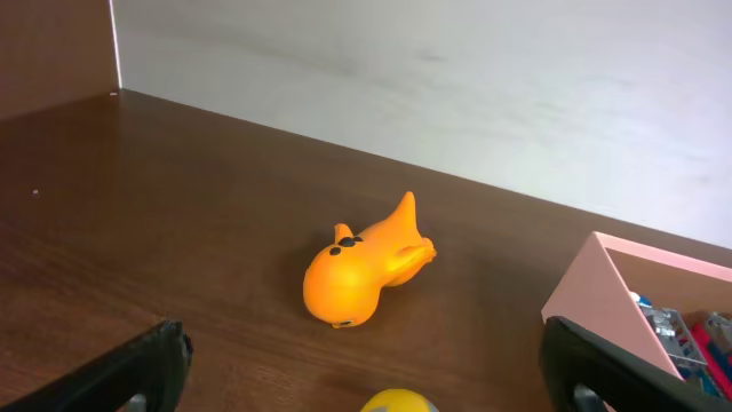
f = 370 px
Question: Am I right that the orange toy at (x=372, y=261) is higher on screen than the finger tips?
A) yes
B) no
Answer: A

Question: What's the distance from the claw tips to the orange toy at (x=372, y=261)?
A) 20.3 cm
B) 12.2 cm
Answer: A

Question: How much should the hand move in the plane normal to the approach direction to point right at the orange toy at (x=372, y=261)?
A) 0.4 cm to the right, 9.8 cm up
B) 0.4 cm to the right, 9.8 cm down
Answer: B

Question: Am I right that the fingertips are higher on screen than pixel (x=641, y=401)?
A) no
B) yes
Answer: B

